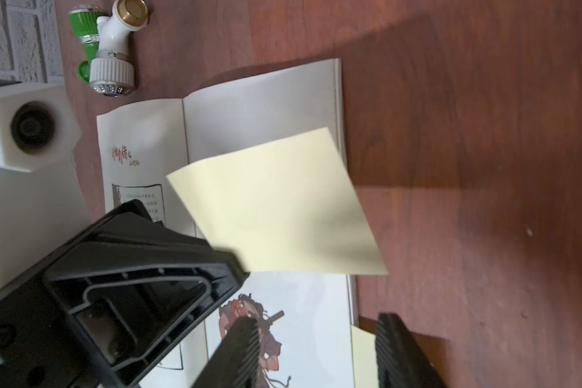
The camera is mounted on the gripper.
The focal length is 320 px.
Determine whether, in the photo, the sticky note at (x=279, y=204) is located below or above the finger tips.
above

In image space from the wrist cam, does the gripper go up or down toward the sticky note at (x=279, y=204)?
up

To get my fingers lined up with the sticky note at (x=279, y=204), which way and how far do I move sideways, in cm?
left by 1.7 centimetres

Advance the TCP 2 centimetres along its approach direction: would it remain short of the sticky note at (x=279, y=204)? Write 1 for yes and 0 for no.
1

